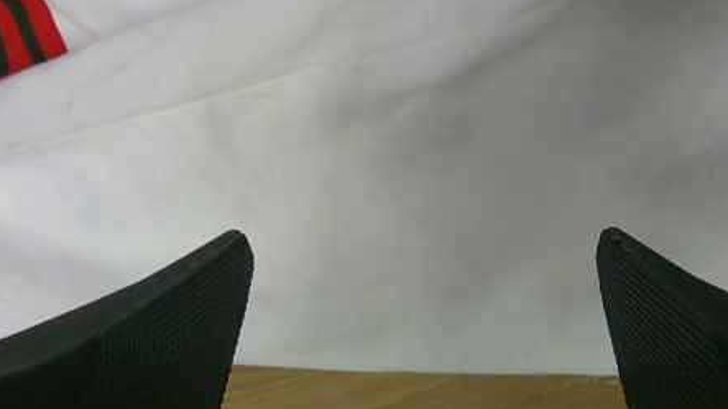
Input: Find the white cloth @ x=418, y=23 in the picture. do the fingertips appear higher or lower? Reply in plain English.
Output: The fingertips are lower in the picture.
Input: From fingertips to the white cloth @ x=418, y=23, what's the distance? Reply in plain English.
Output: Straight-line range from the fingertips to the white cloth: 0.06 metres.
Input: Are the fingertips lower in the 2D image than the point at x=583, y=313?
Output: No.
